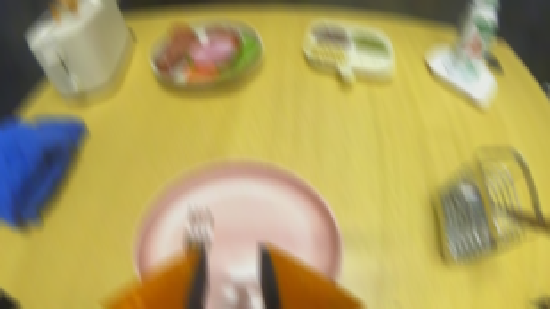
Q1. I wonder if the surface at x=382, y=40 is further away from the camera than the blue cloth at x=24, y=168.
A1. Yep

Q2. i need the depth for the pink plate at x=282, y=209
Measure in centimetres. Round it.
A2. Roughly 29 centimetres

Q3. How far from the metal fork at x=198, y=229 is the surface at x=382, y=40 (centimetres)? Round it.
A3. Roughly 51 centimetres

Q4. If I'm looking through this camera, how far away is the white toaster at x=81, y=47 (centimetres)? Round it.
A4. Roughly 33 centimetres

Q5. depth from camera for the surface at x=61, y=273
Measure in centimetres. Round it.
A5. Roughly 23 centimetres

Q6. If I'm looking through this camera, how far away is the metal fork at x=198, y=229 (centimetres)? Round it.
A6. Roughly 28 centimetres

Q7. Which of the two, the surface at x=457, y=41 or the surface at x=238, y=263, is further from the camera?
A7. The surface at x=457, y=41

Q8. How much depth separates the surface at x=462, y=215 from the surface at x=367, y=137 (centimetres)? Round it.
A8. Roughly 11 centimetres

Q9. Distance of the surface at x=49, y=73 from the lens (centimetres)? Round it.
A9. Roughly 33 centimetres

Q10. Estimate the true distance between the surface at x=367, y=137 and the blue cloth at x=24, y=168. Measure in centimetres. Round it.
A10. Roughly 44 centimetres

